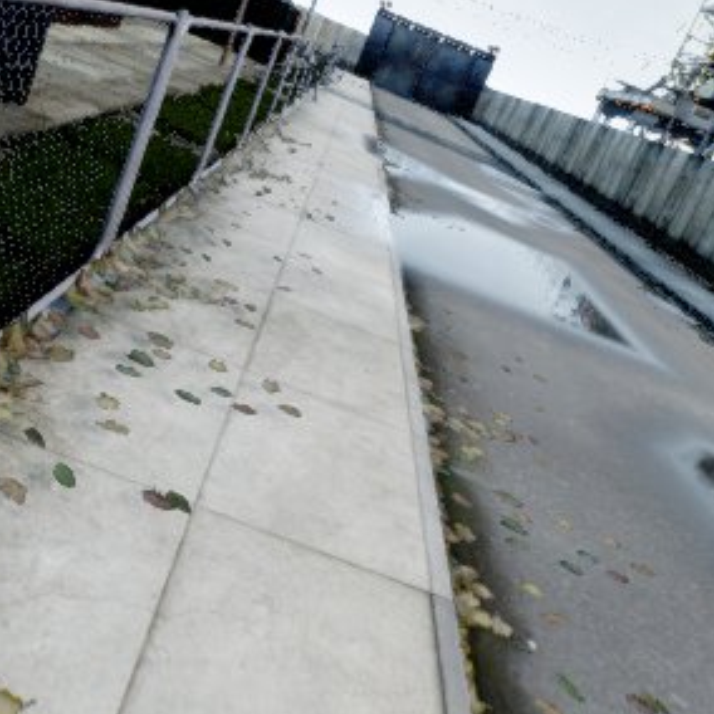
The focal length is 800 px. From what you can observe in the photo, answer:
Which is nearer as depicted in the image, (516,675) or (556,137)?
(516,675)

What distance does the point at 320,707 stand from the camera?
349cm

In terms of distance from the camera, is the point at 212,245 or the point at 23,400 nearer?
the point at 23,400

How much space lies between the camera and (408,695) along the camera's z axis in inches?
148

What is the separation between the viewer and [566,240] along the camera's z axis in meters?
22.2

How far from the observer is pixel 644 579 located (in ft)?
20.0

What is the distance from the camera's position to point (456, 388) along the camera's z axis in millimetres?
8071

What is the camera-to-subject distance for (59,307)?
5.67 m

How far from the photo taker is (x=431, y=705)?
3.77 metres

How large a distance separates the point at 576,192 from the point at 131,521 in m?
37.0

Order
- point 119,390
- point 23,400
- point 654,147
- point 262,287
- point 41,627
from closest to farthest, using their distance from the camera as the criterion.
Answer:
1. point 41,627
2. point 23,400
3. point 119,390
4. point 262,287
5. point 654,147

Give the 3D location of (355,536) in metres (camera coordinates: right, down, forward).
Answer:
(-0.02, 0.97, 4.68)

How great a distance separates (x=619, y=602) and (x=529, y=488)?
122cm

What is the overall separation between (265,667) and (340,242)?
773cm

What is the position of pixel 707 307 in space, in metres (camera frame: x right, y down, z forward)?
(8.20, -1.27, 19.17)

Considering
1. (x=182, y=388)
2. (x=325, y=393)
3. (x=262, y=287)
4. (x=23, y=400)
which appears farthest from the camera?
(x=262, y=287)

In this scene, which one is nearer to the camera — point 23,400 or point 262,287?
point 23,400

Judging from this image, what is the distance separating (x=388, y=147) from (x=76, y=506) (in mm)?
23785

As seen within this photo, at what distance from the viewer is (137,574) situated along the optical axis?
12.1 ft

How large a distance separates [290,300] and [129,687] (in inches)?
196

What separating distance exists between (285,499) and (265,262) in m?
4.30

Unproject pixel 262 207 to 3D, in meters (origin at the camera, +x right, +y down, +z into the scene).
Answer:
(-1.30, -2.08, 10.77)

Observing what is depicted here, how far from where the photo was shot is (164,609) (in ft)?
11.8
